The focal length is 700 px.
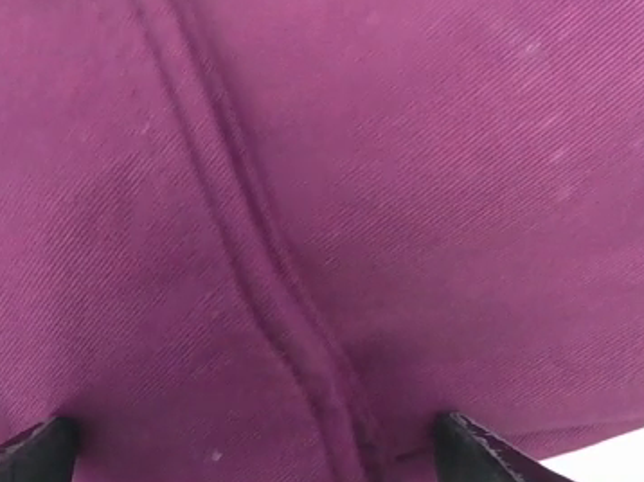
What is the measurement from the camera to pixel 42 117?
0.13 m

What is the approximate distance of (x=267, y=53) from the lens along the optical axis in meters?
0.13

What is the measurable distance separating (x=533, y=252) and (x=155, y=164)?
74 millimetres

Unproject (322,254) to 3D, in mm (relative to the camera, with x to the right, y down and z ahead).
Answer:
(0, 3, 138)

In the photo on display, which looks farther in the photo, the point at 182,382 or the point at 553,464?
the point at 553,464

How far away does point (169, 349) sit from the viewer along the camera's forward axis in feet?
0.45

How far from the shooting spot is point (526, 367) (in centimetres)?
14.5

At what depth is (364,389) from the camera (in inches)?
5.76

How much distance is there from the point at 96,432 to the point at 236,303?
43mm

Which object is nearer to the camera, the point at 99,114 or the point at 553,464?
the point at 99,114

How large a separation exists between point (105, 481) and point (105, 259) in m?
0.05

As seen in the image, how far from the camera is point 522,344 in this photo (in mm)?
143

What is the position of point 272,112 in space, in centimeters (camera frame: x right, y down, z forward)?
(-0.9, -2.3, 13.2)

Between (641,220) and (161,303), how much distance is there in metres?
0.09

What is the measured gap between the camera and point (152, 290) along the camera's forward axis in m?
0.14

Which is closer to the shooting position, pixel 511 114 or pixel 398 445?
pixel 511 114

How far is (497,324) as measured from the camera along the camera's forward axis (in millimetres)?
142

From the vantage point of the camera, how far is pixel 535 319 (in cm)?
14.1

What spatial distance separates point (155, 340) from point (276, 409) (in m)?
0.03

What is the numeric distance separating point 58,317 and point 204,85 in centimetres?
5.3

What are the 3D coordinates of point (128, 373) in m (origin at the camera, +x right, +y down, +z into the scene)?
(-0.039, 0.027, 0.139)
